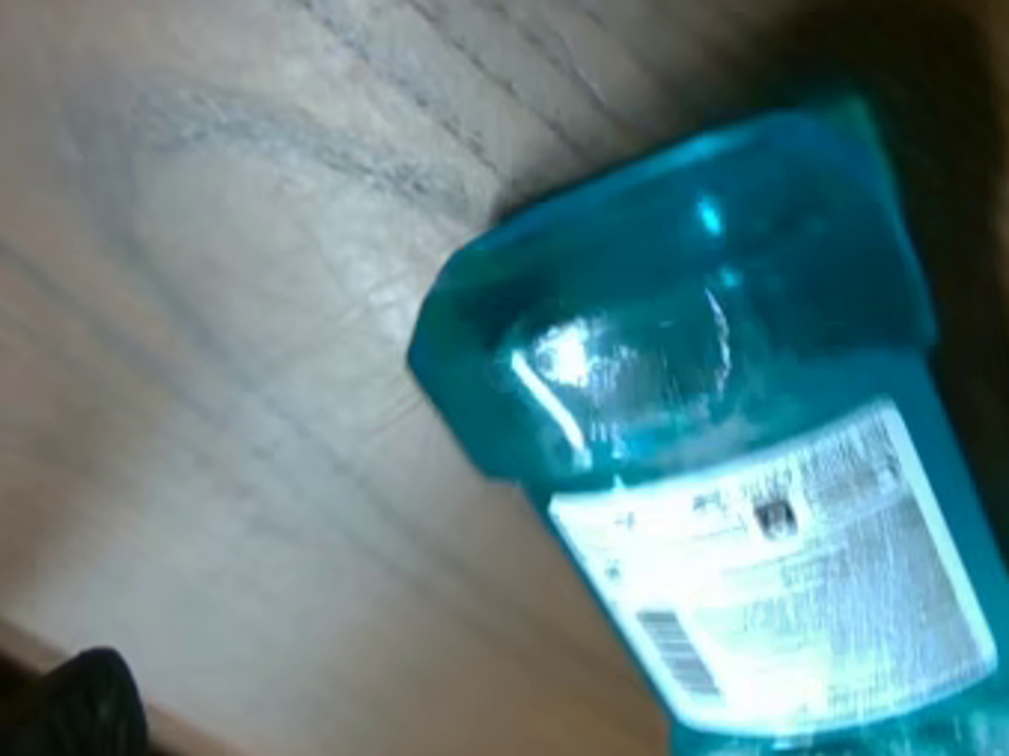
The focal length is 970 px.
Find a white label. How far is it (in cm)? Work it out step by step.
Pixel: (775, 569)
Edges: (625, 634), (951, 538)
Apparent size = √((951 − 625)² + (634 − 538)²) = 340 px
Physical size ≈ 5.3 cm
Depth = focal length × physical size ÷ apparent size = 970 × 5.3 ÷ 340 = 15.1 cm
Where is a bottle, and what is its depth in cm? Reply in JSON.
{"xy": [677, 331], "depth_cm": 12.5}
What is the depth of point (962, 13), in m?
0.136
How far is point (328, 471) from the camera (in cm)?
20.2
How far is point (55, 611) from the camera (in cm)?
24.2
